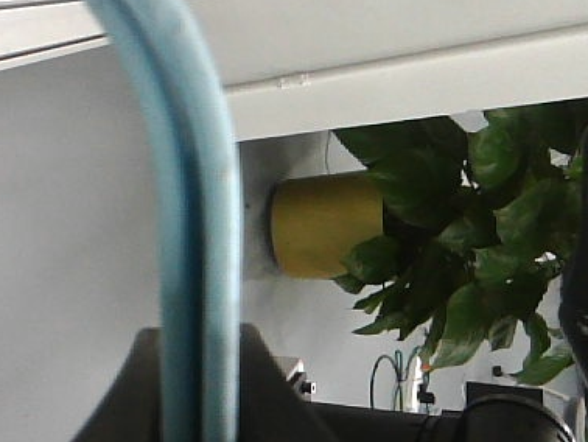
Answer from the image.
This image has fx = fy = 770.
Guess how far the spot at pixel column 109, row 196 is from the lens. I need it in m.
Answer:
Approximately 1.41 m
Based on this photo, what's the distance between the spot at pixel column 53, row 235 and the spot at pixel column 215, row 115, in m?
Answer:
Approximately 1.12 m
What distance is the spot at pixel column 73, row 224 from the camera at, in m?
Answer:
Approximately 1.28 m
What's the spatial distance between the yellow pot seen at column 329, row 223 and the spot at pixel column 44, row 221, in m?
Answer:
Approximately 0.62 m
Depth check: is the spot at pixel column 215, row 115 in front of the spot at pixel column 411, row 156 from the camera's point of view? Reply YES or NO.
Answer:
YES
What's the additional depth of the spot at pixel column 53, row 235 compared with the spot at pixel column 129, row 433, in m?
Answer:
Approximately 1.06 m
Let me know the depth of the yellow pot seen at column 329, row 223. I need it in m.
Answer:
Approximately 1.54 m
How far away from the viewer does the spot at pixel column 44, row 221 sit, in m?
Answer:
Approximately 1.10 m
